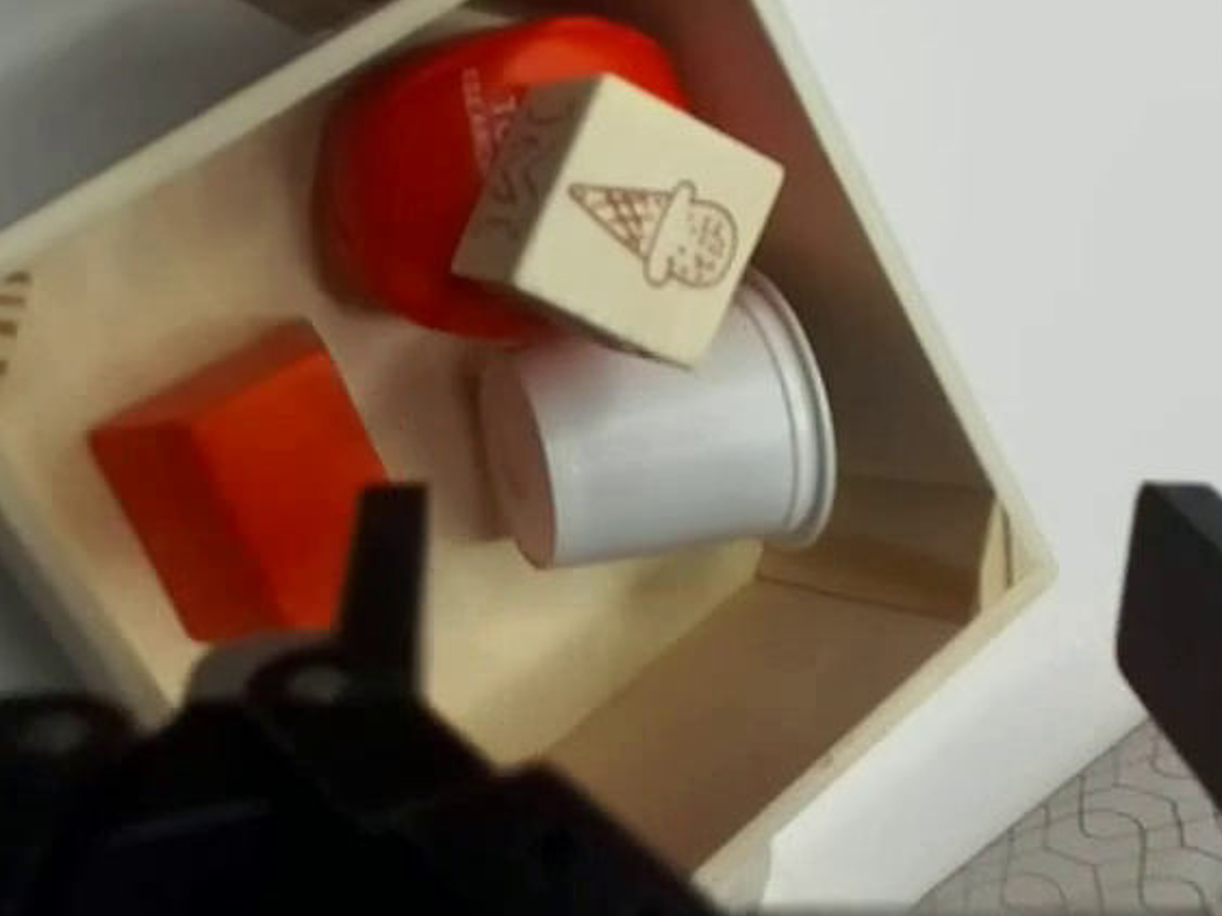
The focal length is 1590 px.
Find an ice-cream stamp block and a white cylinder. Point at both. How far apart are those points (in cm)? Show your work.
Ice-cream stamp block: pixel (663, 229), depth ≈ 22.6 cm
White cylinder: pixel (676, 446), depth ≈ 25.0 cm
Offset in the image plane ≈ 3.2 cm
Depth offset = 25.0 - 22.6 = 2.4 cm
Straight-line distance = √(offset in the image plane² + depth offset²) = √(3.2² + 2.4²) = 4.0 cm
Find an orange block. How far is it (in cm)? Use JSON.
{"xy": [252, 476], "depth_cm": 23.0}
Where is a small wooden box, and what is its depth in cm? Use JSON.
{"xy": [784, 706], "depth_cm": 26.8}
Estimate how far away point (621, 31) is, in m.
0.242
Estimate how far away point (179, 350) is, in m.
0.254
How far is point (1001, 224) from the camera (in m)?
0.336
